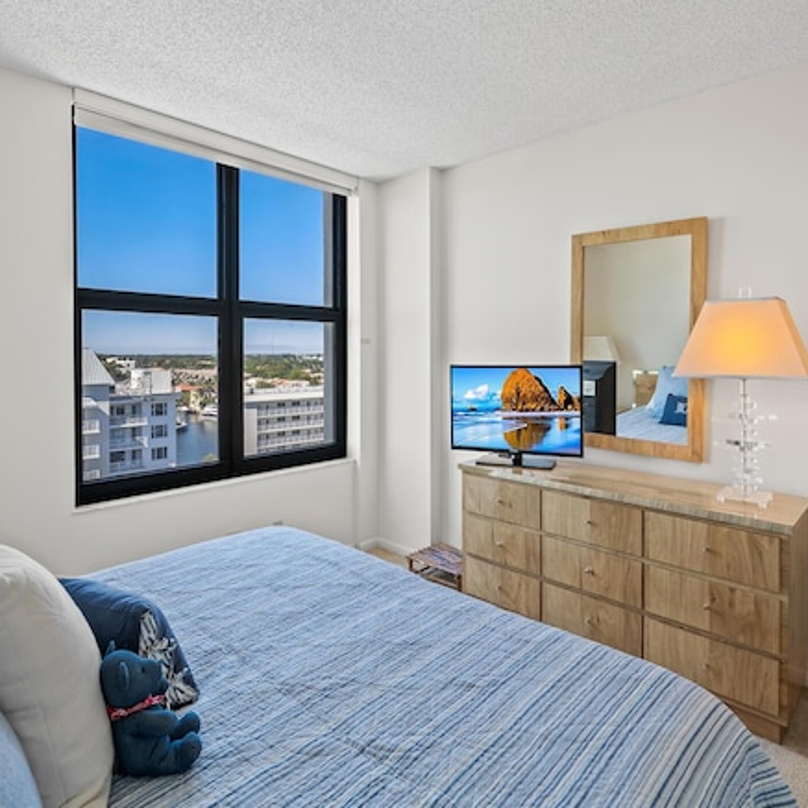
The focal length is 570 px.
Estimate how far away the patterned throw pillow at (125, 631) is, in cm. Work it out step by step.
Opposite edges: (60, 579), (196, 701)
Real span ~ 40.0 cm
Span in the image = sqrt((196 - 60)**2 + (701 - 579)**2) = 183 px
Distance = focal length * real span / span in the image = 570 * 40.0 / 183 = 124.6 cm
